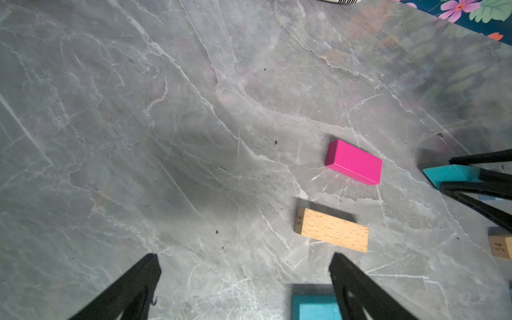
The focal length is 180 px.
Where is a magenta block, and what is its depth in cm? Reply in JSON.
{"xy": [347, 160], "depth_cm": 19.5}
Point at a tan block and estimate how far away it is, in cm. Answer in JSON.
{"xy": [319, 226], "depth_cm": 17.5}
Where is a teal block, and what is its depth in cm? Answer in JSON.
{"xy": [310, 307], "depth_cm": 16.3}
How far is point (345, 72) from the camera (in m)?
0.239
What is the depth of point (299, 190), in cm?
19.3
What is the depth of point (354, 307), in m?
0.081
